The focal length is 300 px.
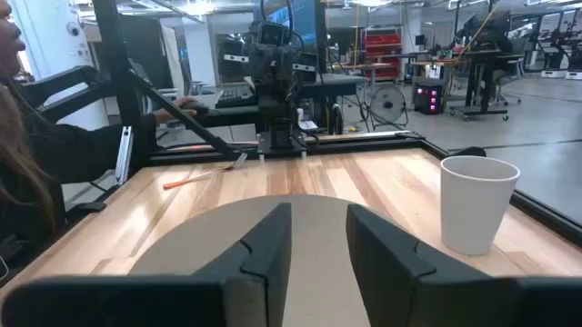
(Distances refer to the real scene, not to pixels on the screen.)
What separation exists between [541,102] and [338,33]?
12.540 ft

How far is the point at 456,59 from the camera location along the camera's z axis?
4.133 metres

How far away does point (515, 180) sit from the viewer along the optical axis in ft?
1.076

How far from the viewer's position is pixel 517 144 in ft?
10.429

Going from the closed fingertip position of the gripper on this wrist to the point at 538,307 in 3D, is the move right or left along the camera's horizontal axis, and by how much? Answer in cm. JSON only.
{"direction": "right", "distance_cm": 1.9}

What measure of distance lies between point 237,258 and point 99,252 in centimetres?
45.2

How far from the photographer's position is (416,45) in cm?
459.1

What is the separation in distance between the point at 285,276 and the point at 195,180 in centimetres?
60.9

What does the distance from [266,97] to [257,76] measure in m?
0.162

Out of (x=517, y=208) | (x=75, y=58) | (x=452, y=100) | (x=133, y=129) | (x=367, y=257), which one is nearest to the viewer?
(x=367, y=257)

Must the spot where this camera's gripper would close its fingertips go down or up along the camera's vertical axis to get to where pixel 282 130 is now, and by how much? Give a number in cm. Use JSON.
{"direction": "up", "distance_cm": 10.7}

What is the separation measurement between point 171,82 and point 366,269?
400.1 cm

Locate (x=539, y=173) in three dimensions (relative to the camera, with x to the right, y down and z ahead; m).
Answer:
(2.117, 0.067, 2.492)

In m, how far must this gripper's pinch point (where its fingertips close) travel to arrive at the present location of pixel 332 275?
0.263

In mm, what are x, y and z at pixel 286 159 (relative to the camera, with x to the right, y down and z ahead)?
(-12, -15, 754)

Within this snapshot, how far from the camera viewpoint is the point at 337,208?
1.629ft

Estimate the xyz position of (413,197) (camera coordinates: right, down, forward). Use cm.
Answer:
(21.5, 5.7, 52.1)

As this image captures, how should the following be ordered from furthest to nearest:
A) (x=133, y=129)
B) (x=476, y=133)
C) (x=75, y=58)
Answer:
1. (x=476, y=133)
2. (x=75, y=58)
3. (x=133, y=129)

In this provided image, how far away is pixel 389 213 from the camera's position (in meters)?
0.475

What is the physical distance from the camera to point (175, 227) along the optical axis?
1.541 feet

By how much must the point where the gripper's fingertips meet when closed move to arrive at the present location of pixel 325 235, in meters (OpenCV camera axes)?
(0.037, 0.083, 0.314)

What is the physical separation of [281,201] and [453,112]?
4.832 m

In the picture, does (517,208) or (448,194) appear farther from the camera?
(517,208)

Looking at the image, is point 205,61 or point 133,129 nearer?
point 133,129

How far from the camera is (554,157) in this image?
9.159ft

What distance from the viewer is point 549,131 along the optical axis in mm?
3554
